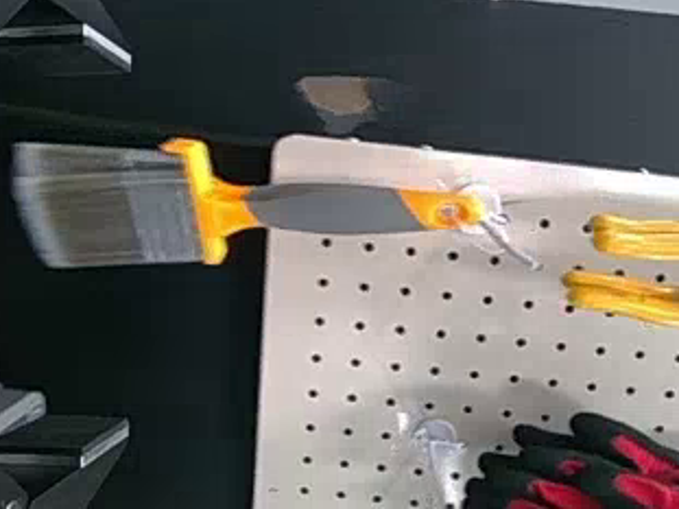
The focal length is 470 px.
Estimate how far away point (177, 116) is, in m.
0.356
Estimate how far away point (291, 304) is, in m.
0.337
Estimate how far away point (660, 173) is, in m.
0.345
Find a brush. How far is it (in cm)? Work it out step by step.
Pixel: (121, 206)
Edges: (20, 205), (479, 198)
Apparent span = √((479 − 20)² + (205 − 198)²) = 459 px
Actual span ≈ 21.5 cm
Depth = focal length × actual span / apparent span = 470 × 21.5 / 459 = 22.0 cm
